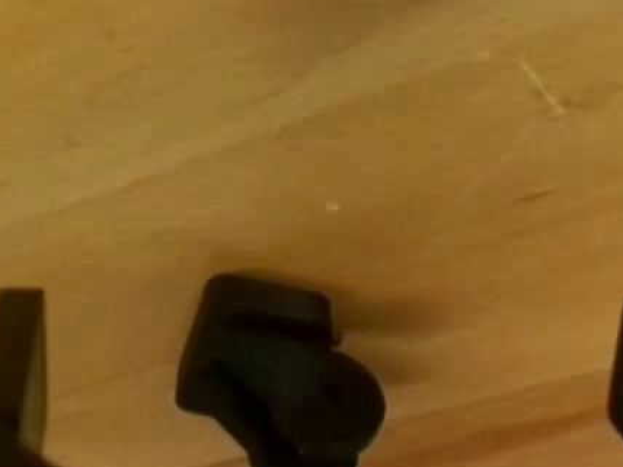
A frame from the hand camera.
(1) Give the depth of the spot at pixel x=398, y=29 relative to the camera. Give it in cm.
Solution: 20.0
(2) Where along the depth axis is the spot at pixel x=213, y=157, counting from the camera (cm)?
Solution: 21.9
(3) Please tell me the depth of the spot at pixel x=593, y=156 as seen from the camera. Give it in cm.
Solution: 22.1
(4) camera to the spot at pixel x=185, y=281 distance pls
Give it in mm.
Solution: 243
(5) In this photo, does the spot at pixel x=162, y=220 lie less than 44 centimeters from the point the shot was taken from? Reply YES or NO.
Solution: YES
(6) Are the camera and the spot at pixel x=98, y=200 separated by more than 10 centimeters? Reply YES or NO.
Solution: YES
